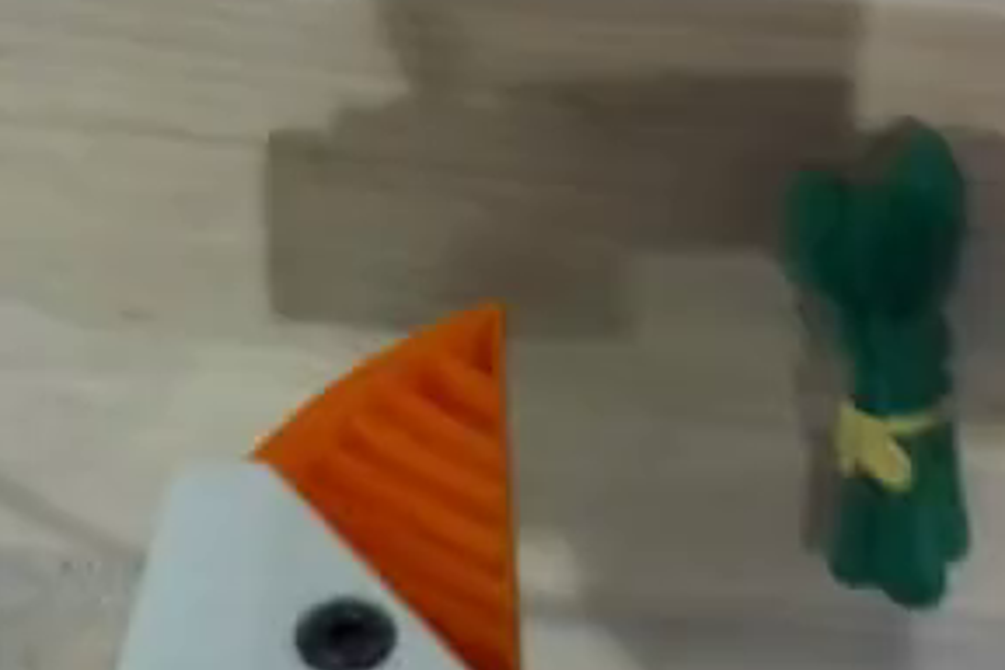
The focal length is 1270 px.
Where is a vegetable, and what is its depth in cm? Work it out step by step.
Position in the image: (881, 389)
Opposite edges: (873, 134), (877, 591)
Size in pixels = √((877 - 873)² + (591 - 134)²) = 457 px
True size ≈ 9.4 cm
Distance = focal length × true size / size in pixels = 1270 × 9.4 / 457 = 26.1 cm
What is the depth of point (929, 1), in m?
0.242
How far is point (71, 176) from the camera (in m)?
0.248
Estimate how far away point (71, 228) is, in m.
0.252
